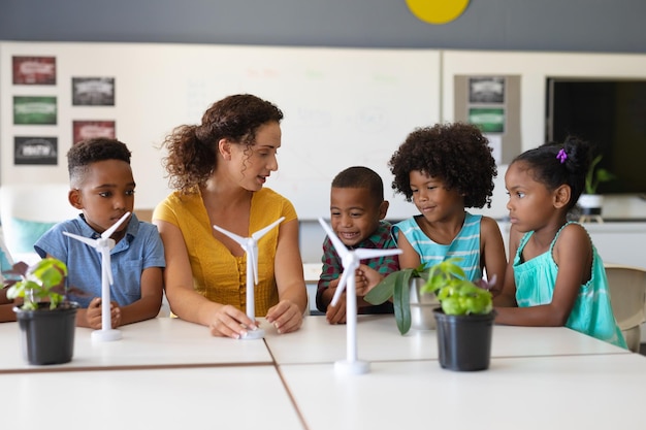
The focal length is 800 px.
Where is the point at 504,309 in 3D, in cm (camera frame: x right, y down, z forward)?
(41, 22, 181)

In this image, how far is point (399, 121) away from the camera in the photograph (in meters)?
5.13

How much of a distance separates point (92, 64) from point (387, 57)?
184 cm

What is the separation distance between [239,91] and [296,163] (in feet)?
1.89

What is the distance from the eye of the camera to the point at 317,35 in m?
5.12

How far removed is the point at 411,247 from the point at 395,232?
0.35 feet

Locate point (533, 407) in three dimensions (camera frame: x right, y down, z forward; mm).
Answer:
(298, 274, 1132)

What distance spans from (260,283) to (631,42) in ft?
13.7

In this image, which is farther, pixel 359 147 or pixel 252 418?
pixel 359 147

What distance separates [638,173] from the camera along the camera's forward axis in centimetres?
538

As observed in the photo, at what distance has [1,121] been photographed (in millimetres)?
4816

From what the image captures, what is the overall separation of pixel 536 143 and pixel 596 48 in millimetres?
787

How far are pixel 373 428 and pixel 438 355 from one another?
0.42 meters

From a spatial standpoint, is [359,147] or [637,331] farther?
[359,147]

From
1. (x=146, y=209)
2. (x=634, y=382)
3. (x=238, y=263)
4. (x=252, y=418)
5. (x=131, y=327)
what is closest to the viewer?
(x=252, y=418)

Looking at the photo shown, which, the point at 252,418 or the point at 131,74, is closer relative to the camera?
the point at 252,418

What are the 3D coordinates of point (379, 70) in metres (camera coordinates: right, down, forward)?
(0.36, -0.93, 5.10)

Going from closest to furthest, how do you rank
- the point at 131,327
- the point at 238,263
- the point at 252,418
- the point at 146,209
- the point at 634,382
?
the point at 252,418
the point at 634,382
the point at 131,327
the point at 238,263
the point at 146,209

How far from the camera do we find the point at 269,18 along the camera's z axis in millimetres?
5074

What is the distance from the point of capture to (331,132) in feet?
16.7

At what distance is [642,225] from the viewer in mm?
5027

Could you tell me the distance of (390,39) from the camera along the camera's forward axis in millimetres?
5199

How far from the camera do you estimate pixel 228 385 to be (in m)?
1.26
